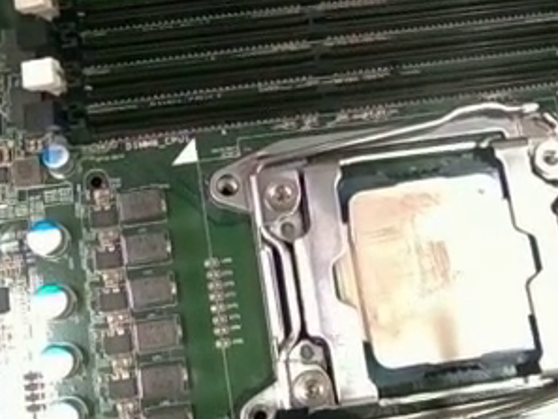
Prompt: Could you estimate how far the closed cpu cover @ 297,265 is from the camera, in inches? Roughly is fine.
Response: About 7 in

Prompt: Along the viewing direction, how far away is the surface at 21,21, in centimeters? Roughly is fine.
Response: About 19 cm

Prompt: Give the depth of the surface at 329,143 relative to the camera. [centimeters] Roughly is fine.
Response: About 19 cm

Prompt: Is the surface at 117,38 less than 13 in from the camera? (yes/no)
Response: Yes

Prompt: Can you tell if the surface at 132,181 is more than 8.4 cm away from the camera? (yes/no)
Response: Yes

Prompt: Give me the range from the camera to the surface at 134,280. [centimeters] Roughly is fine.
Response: About 18 cm

